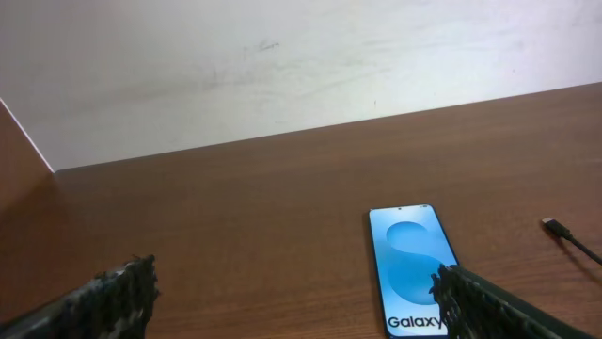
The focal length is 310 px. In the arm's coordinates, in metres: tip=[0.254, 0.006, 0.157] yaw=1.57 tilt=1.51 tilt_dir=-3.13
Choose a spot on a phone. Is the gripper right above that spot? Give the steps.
Phone: at (412, 249)
Where the gripper would land: below the picture
Offset right in the picture ≈ 0.086 m
Offset up in the picture ≈ 0.164 m
Picture right, in the arm's axes = (cos(yaw), sin(yaw)) = (cos(1.57), sin(1.57)) = (0.001, 1.000)
Picture up, in the arm's axes = (-sin(yaw), cos(yaw)) = (-1.000, 0.001)
Move = offset right · picture right + offset up · picture up = 0.086 · (0.001, 1.000) + 0.164 · (-1.000, 0.001) = (-0.164, 0.086) m
Goal = tip + move = (0.254, 0.006) + (-0.164, 0.086) = (0.090, 0.092) m
Distance to move = √((-0.164)² + 0.086²) = 0.185 m
Lined up (within 0.02 m)? 0.185 ≥ 0.02, so no
